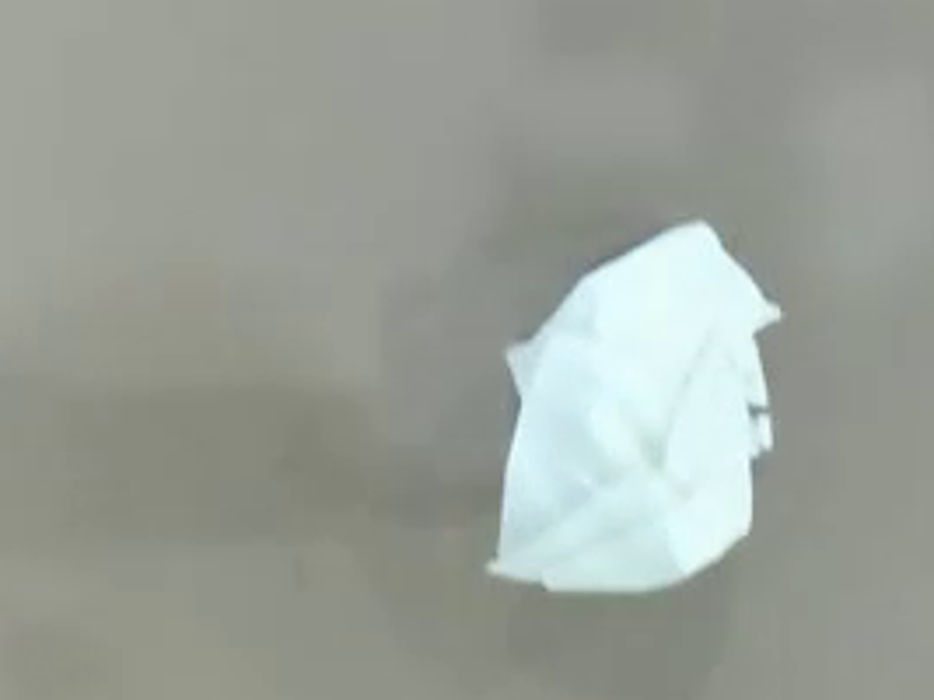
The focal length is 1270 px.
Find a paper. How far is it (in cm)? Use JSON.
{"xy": [638, 435], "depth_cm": 20.2}
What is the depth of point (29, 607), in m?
0.245
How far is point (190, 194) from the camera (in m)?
0.232
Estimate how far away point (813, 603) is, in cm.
23.9
